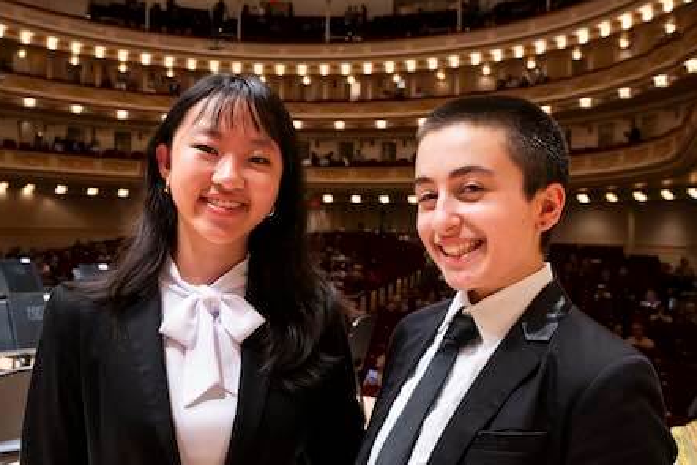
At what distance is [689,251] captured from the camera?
17.9m

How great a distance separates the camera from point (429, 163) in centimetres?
112

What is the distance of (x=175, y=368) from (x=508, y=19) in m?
22.5

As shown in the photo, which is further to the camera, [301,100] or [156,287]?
[301,100]

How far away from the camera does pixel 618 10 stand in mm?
17397

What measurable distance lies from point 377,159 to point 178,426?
24.4 meters

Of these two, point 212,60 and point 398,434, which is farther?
point 212,60

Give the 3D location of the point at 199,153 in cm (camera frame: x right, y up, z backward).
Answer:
(-31, 17, -138)

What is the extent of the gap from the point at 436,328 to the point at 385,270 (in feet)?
34.8

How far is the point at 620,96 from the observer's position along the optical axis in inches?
716

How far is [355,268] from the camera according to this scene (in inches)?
508

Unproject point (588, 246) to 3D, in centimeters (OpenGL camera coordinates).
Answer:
(764, -46, -2044)

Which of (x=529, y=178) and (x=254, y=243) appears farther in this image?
(x=254, y=243)

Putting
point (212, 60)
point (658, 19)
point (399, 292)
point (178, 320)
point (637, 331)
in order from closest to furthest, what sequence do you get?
point (178, 320) → point (637, 331) → point (399, 292) → point (658, 19) → point (212, 60)

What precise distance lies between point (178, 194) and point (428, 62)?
22674 mm

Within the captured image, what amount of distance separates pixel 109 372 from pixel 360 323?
4209 mm

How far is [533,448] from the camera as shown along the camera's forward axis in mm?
977

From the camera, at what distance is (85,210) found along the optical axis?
24306 millimetres

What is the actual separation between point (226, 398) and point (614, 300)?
24.7 ft

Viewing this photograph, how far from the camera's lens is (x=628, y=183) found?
18318 millimetres

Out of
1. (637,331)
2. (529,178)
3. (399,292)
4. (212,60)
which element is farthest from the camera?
(212,60)

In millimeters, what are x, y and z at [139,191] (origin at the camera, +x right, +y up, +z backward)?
(-532, 104, -1665)

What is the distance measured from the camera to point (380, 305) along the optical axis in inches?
420
